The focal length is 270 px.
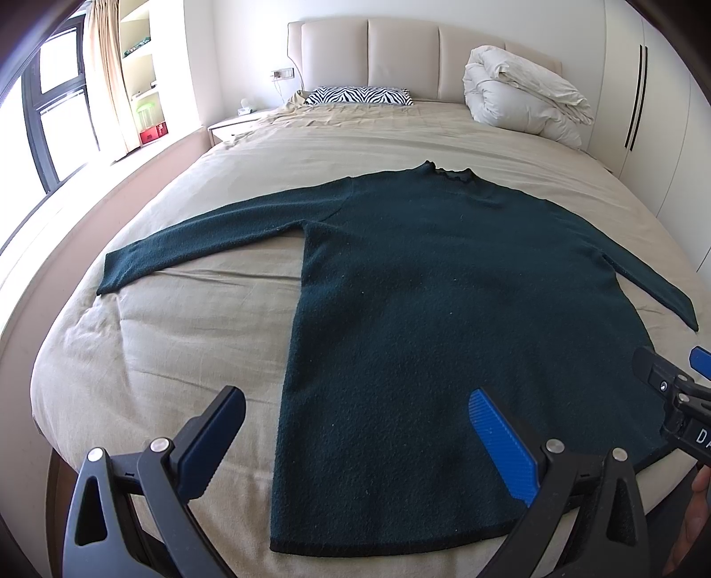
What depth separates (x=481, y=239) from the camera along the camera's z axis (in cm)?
33.2

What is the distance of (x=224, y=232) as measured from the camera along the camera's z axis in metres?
0.335

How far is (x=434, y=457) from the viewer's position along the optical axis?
6.50 inches

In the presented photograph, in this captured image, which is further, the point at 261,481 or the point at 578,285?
the point at 578,285

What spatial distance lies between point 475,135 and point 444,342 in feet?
3.033

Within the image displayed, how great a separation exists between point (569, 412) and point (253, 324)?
0.305 m

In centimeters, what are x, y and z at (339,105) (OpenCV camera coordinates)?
(-9.5, -110.2, 118.5)

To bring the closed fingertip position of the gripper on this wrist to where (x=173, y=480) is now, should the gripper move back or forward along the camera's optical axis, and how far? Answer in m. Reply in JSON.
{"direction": "back", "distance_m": 0.079}

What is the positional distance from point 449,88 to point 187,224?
1788mm

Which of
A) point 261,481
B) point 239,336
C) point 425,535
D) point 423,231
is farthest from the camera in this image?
point 423,231

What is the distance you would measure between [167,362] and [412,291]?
251 mm

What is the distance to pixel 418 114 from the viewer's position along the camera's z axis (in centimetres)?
101.2

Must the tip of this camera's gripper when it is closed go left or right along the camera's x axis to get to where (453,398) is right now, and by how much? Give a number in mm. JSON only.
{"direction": "right", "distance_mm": 74}

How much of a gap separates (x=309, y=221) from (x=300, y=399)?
0.737 feet

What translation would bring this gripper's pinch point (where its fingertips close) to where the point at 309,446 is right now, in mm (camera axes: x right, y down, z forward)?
(-32, 61, 38)

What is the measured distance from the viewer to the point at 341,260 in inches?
11.68

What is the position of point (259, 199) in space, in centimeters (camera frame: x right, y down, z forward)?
(-15.8, -17.5, 39.7)

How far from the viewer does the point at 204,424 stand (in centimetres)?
7.5

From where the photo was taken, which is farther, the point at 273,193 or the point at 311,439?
the point at 273,193

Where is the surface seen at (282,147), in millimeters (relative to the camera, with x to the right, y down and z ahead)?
(-197, -423, 615)

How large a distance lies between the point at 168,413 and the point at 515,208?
55.0 cm

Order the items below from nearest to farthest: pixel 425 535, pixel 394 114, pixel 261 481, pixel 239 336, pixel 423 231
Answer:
pixel 425 535 → pixel 261 481 → pixel 239 336 → pixel 423 231 → pixel 394 114

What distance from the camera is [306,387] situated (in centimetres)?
20.0

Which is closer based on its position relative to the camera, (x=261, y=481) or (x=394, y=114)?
(x=261, y=481)

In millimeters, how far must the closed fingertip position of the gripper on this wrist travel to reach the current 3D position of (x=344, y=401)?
72

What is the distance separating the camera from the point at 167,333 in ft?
0.772

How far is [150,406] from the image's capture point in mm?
181
